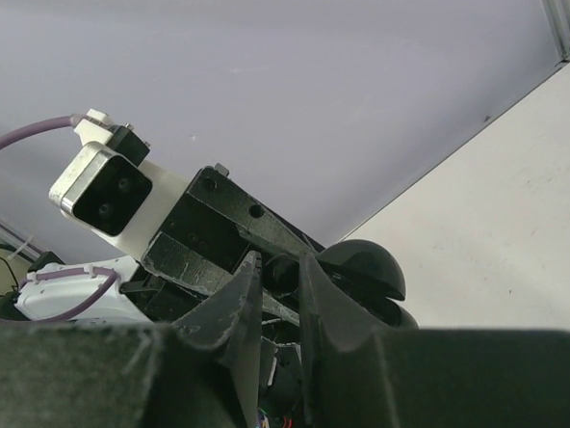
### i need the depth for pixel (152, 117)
~24.8in

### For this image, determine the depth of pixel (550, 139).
~22.0in

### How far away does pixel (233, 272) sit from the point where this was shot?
~9.0in

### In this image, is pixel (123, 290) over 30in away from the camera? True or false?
False

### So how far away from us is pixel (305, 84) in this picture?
~25.9in

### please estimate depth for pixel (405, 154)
~29.8in

